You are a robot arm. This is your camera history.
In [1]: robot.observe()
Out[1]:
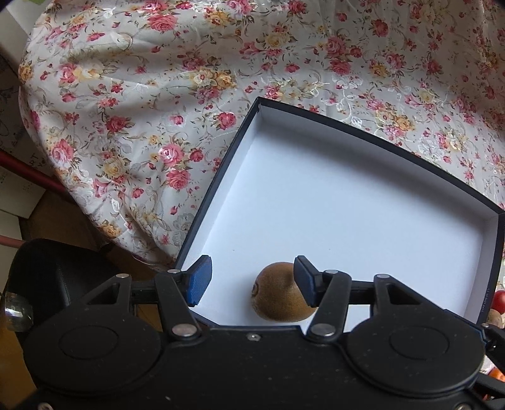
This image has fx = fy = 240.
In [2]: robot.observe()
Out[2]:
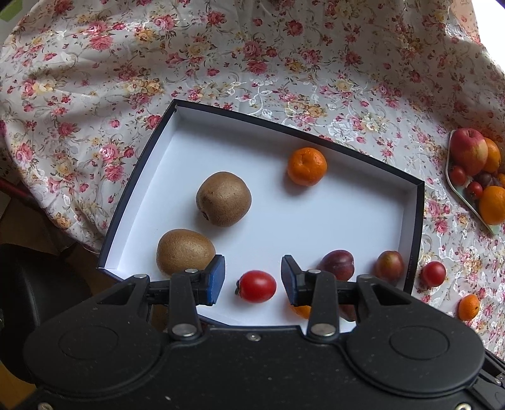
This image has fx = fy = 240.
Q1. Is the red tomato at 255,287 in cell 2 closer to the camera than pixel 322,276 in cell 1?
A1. No.

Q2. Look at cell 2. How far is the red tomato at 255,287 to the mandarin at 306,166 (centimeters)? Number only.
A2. 12.9

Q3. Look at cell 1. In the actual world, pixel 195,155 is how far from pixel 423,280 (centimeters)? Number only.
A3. 28.4

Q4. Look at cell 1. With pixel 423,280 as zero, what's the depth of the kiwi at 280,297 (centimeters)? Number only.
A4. -3.6

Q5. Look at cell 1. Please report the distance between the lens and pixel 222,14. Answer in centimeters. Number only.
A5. 18.5

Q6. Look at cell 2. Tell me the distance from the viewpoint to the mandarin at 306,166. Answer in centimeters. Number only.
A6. 23.8

